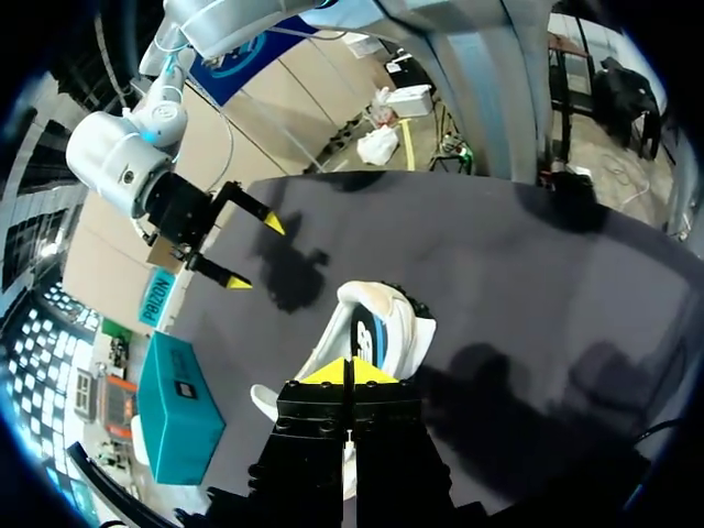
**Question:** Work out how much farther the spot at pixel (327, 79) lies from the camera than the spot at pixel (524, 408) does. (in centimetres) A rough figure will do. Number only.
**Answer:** 171

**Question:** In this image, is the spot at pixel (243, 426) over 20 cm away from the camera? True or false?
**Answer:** True.

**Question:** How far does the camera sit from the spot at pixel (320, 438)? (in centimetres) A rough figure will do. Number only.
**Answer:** 6

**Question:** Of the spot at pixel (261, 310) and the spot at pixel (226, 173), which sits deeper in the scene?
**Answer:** spot at pixel (226, 173)

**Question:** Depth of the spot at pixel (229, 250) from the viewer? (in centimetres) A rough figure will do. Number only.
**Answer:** 71

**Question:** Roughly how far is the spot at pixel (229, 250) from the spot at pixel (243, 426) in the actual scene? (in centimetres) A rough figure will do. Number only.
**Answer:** 56

